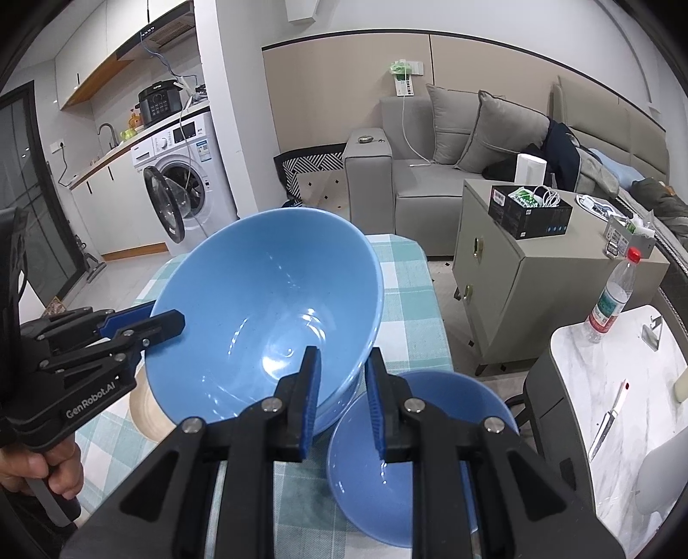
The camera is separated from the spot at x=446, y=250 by 1.134 m.
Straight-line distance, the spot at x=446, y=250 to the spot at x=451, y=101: 0.811 m.
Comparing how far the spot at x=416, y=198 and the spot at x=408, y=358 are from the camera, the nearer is the spot at x=408, y=358.
